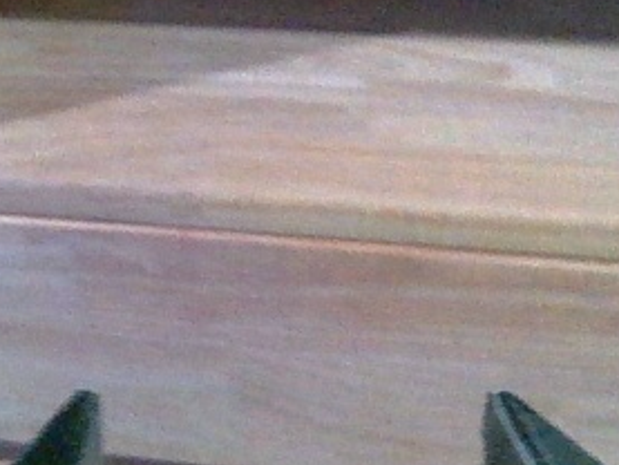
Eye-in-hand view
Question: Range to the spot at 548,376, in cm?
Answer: approx. 36.6 cm

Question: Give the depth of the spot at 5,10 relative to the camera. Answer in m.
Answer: approx. 0.486 m

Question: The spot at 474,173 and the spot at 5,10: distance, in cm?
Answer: approx. 28.8 cm

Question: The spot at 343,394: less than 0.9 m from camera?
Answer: yes

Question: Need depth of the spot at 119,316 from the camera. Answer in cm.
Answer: approx. 36.5 cm

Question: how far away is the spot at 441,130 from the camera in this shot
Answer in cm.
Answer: approx. 38.2 cm

